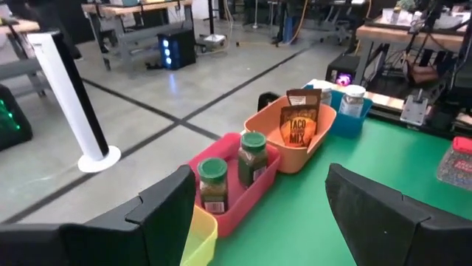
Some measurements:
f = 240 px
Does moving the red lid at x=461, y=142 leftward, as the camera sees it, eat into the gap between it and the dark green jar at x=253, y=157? Yes.
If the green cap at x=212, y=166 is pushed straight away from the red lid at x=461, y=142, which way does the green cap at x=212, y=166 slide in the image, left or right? Left.
